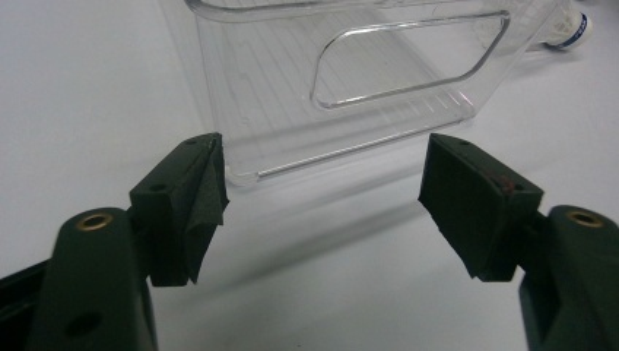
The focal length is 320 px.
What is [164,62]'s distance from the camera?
0.182 m

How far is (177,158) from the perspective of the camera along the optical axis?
86 millimetres

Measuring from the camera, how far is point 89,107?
0.516 feet

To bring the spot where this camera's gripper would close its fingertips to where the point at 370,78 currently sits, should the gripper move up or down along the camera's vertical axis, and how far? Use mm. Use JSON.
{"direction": "up", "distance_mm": 57}

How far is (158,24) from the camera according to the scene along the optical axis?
0.664 feet

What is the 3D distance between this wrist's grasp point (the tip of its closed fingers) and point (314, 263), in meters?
0.045

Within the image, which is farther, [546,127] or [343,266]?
[546,127]

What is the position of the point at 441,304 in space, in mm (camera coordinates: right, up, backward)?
(52, -51, -125)

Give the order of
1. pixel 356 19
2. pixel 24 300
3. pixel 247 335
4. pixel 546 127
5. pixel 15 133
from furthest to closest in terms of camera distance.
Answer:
pixel 356 19 → pixel 546 127 → pixel 15 133 → pixel 247 335 → pixel 24 300

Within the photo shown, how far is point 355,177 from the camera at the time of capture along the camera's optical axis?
155 millimetres

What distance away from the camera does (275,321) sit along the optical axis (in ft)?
0.373

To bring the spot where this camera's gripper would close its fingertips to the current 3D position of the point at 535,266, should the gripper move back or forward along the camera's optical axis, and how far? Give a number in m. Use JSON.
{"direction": "back", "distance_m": 0.039}

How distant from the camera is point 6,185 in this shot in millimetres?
129

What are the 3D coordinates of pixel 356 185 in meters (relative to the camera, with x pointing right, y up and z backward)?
(0.023, -0.004, -0.153)

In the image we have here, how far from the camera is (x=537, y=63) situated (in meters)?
0.240

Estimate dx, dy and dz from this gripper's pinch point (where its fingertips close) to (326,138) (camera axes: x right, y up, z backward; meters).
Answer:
(0.004, 0.015, -0.058)

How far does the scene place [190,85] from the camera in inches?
6.87

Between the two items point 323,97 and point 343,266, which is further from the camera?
point 323,97

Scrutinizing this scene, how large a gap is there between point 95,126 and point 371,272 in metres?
0.144

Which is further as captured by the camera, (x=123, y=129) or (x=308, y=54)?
(x=308, y=54)

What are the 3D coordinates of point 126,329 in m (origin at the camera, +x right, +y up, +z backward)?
(-0.027, -0.023, -0.047)

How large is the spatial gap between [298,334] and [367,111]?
0.121 metres

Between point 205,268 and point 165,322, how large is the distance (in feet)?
0.072

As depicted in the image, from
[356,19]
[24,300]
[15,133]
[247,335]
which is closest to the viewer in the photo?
[24,300]

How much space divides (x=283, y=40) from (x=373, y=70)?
0.062 meters

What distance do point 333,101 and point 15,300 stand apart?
155 millimetres
